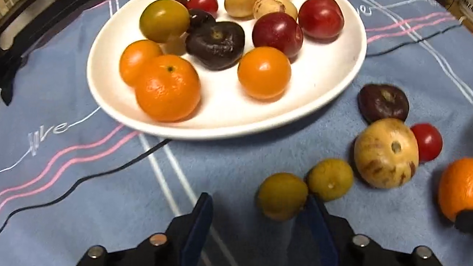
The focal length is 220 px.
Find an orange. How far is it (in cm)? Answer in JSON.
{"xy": [167, 87], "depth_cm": 12.1}
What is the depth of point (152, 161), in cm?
14.2
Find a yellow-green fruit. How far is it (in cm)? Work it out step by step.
Location: (281, 195)
Edge pixels: (270, 218), (292, 174)
Span in pixels = √((292 − 270)² + (218 − 174)²) = 49 px
Actual span ≈ 2.7 cm
Distance = focal length × actual span ÷ span in pixels = 220 × 2.7 ÷ 49 = 12.1 cm
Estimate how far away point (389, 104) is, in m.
0.142
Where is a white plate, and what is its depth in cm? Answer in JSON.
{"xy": [322, 69], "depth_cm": 16.6}
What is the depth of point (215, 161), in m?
0.143
